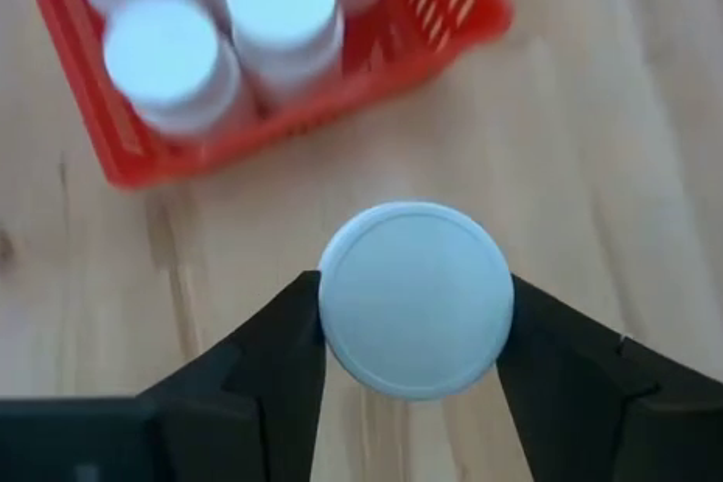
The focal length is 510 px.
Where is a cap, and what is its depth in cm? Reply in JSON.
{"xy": [415, 289], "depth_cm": 9.1}
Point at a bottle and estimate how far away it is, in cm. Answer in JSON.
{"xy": [170, 61], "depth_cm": 16.1}
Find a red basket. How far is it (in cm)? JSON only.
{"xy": [440, 13], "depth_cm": 22.0}
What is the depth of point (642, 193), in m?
0.243
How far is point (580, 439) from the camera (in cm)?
7.0
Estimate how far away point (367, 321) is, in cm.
9.0
